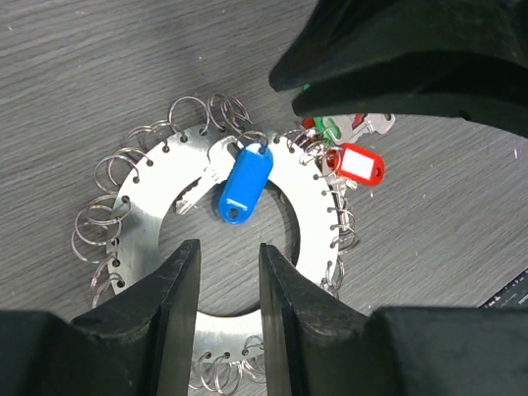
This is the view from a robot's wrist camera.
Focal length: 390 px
<question>how long is the blue-tagged key at pixel x=247, y=181 actually, not in the image
In cm, please. Round it. Answer in a sentence.</question>
<answer>The maximum extent of the blue-tagged key at pixel x=247, y=181 is roughly 5 cm.</answer>
<question>To pick up the red-tagged key at pixel x=358, y=164, how wide is it across (cm)? Round it. Answer in a sentence.</question>
<answer>The span of the red-tagged key at pixel x=358, y=164 from edge to edge is 2 cm.</answer>
<question>I'm curious how wide the blue-tagged key at pixel x=247, y=181 is. In cm, please. Round it. Answer in a sentence.</question>
<answer>The width across the blue-tagged key at pixel x=247, y=181 works out to 2 cm.</answer>
<question>Camera distance of the red-tagged key at pixel x=358, y=164 (cm)? Round it. Answer in a sentence.</question>
<answer>The distance between the lens and the red-tagged key at pixel x=358, y=164 is 26 cm.</answer>
